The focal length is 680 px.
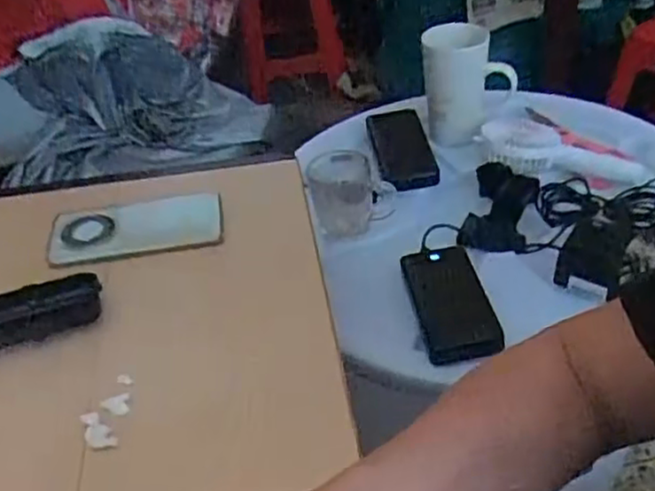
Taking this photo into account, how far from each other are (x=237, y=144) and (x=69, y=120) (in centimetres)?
30.2

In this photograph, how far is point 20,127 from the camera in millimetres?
1280

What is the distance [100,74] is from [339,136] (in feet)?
1.652

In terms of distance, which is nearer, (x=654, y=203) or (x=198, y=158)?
(x=654, y=203)

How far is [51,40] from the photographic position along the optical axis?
45.76 inches

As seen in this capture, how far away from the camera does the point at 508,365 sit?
39.9cm

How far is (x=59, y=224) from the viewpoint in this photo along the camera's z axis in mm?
684

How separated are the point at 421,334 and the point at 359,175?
0.274 metres

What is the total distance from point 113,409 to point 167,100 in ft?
2.966

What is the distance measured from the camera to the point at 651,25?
6.056 ft

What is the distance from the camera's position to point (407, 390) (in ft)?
2.169

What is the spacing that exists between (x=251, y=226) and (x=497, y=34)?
1.518 metres

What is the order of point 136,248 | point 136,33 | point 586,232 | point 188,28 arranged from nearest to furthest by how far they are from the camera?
point 136,248 < point 586,232 < point 136,33 < point 188,28

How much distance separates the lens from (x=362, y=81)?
2.583 metres

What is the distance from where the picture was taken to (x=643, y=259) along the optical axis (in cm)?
36.4

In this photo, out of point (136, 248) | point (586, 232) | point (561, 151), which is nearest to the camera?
point (136, 248)

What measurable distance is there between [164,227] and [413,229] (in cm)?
29.8

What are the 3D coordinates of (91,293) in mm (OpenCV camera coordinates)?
(-206, 43, 606)

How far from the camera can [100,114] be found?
129.3 cm

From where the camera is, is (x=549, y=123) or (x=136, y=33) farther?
(x=136, y=33)

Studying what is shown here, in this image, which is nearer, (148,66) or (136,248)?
(136,248)

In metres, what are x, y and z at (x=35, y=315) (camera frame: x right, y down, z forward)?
(-0.250, 0.060, 0.595)

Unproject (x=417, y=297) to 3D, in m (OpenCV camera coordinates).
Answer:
(0.092, 0.053, 0.691)
